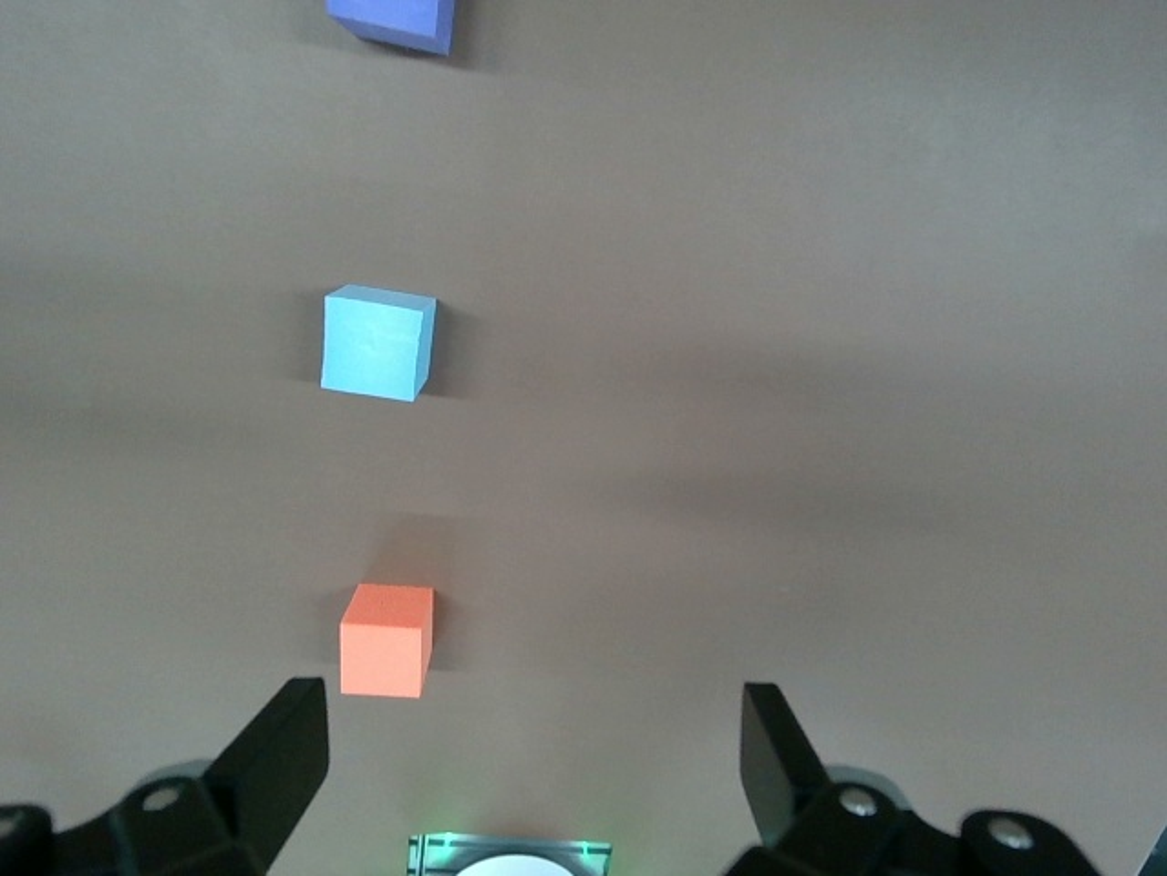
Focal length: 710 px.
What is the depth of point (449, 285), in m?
0.497
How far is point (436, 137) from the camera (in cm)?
46.3
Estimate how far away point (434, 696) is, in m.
0.616
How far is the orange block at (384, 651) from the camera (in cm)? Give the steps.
Actual size ~ 8.5 cm
Edges: (383, 696), (388, 585)
Size in pixels = sqrt((388 - 383)**2 + (696 - 585)**2) = 111 px
Depth = focal length * actual size / size in pixels = 710 * 8.5 / 111 = 54.4 cm
